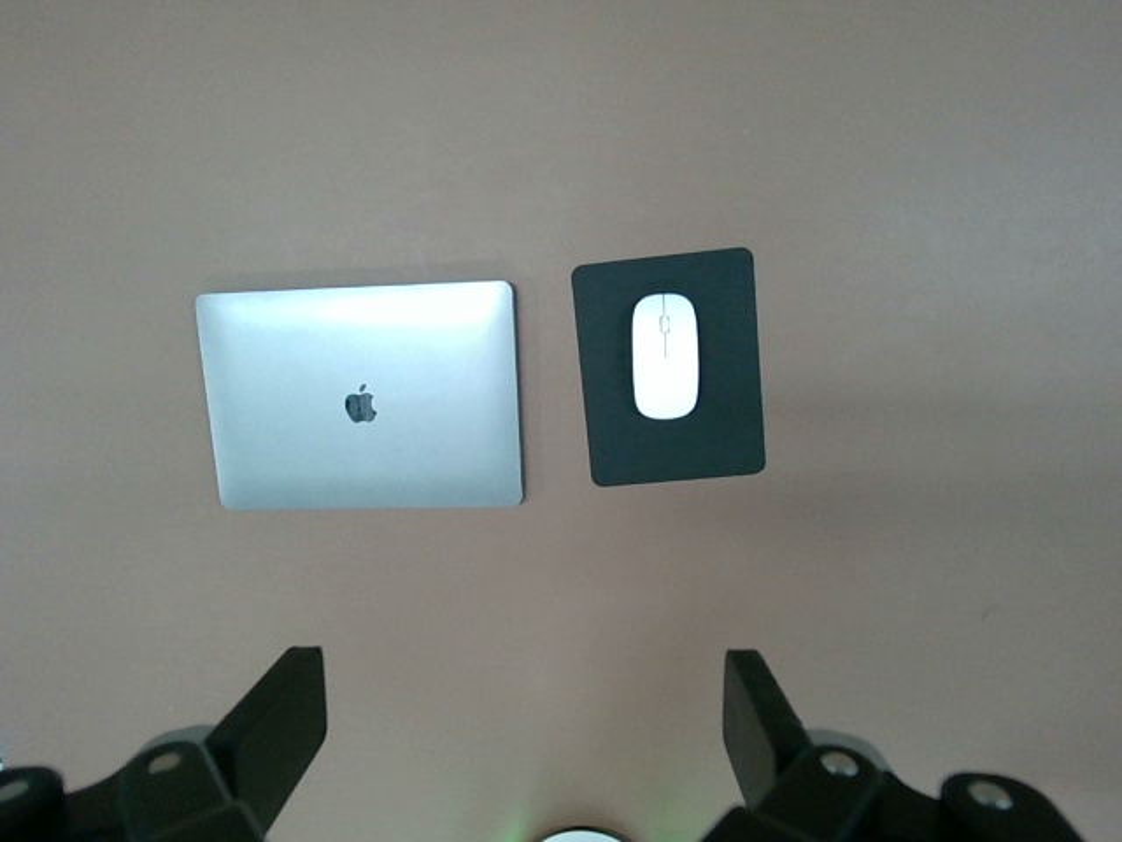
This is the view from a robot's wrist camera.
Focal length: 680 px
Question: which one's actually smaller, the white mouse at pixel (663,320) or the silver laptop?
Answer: the white mouse

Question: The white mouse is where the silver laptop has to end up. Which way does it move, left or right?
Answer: right

